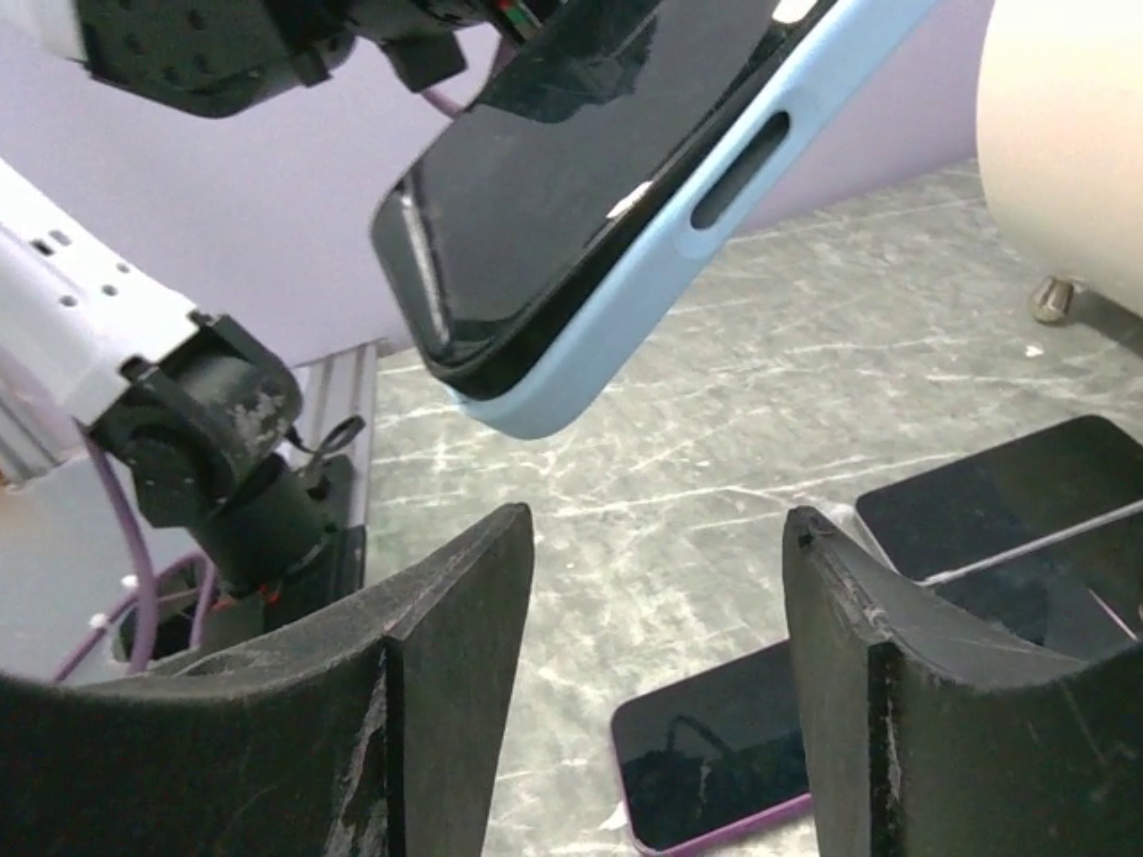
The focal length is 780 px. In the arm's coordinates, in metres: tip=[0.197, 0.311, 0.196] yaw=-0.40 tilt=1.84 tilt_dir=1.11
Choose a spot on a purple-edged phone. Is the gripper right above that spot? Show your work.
Purple-edged phone: at (709, 750)
Going straight down, the gripper lands at: (659, 522)
Error right in the image ≈ -0.024 m (measured parallel to the ground, though from here the point appears right of the landing spot)
Error up in the image ≈ 0.070 m (measured parallel to the ground, though from here the point appears below the landing spot)
Image right, in the arm's axes = (cos(yaw), sin(yaw)) = (cos(-0.40), sin(-0.40)) = (0.921, -0.389)
Image up, in the arm's axes = (-sin(yaw), cos(yaw)) = (0.389, 0.921)
Move = error right × image right + error up × image up = -0.024 × (0.921, -0.389) + 0.070 × (0.389, 0.921) = (0.005, 0.074) m
Goal = tip + move = (0.197, 0.311) + (0.005, 0.074) = (0.202, 0.385) m
Length of the move = √(0.005² + 0.074²) = 0.074 m
Lined up (within 0.02 m)? 0.074 ≥ 0.02, so no
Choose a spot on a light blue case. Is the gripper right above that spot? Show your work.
Light blue case: at (650, 275)
Going straight down, the gripper lands at: (659, 522)
Error right in the image ≈ 0.013 m
Error up in the image ≈ -0.014 m (measured parallel to the ground, though from here the point appears above the landing spot)
Image right, in the arm's axes = (cos(yaw), sin(yaw)) = (cos(-0.40), sin(-0.40)) = (0.921, -0.389)
Image up, in the arm's axes = (-sin(yaw), cos(yaw)) = (0.389, 0.921)
Move = error right × image right + error up × image up = 0.013 × (0.921, -0.389) + (-0.014) × (0.389, 0.921) = (0.007, -0.018) m
Goal = tip + move = (0.197, 0.311) + (0.007, -0.018) = (0.204, 0.293) m
Length of the move = √(0.007² + (-0.018)²) = 0.019 m
Lined up (within 0.02 m)? 0.019 < 0.02, so yes
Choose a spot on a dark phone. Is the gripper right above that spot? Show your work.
Dark phone: at (1045, 482)
Going straight down, the gripper lands at: (659, 522)
Error right in the image ≈ 0.150 m
Error up in the image ≈ 0.190 m
Image right, in the arm's axes = (cos(yaw), sin(yaw)) = (cos(-0.40), sin(-0.40)) = (0.921, -0.389)
Image up, in the arm's axes = (-sin(yaw), cos(yaw)) = (0.389, 0.921)
Move = error right × image right + error up × image up = 0.150 × (0.921, -0.389) + 0.190 × (0.389, 0.921) = (0.212, 0.117) m
Goal = tip + move = (0.197, 0.311) + (0.212, 0.117) = (0.409, 0.428) m
Length of the move = √(0.212² + 0.117²) = 0.242 m
Lined up (within 0.02 m)? 0.242 ≥ 0.02, so no
